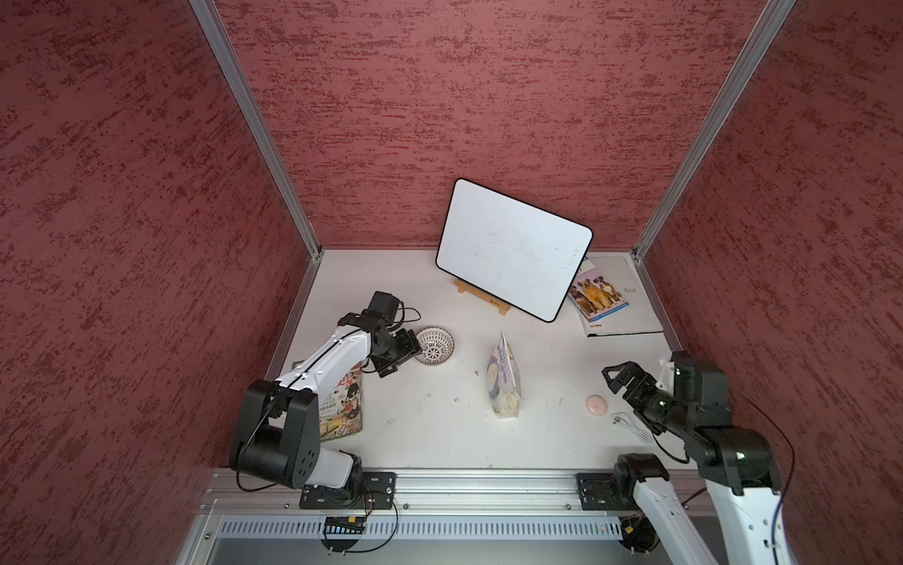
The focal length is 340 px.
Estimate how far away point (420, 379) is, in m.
0.906
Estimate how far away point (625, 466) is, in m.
0.680
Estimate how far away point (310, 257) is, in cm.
126.7
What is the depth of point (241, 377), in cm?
86.0
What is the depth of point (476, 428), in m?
0.844
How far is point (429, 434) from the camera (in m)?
0.838
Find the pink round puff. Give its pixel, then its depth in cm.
(596, 405), 86.5 cm
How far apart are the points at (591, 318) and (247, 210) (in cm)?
100.1
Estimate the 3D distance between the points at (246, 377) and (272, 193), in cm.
52.5
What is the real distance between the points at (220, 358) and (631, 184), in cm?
122.4
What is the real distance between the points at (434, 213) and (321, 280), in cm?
44.4
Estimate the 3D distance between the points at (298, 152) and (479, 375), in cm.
81.9
